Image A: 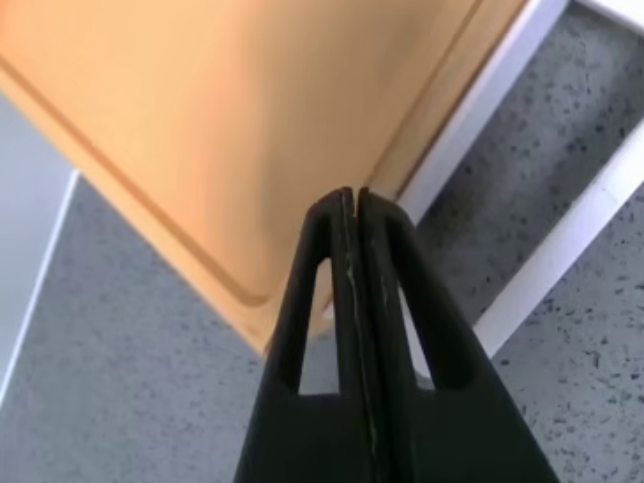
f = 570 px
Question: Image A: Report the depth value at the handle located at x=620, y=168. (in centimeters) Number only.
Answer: 17.1

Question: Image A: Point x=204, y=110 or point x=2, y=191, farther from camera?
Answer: point x=2, y=191

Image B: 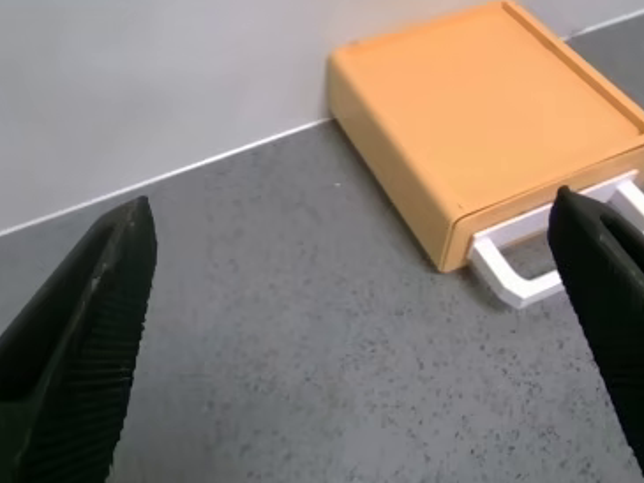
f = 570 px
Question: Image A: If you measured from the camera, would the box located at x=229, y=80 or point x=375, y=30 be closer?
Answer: point x=375, y=30

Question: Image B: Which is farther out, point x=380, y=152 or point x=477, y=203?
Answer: point x=380, y=152

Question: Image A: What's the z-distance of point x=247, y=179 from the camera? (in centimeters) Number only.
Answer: 20.4

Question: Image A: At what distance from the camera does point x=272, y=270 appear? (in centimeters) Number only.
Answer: 20.4

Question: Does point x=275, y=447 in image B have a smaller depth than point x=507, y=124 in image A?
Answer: Nope

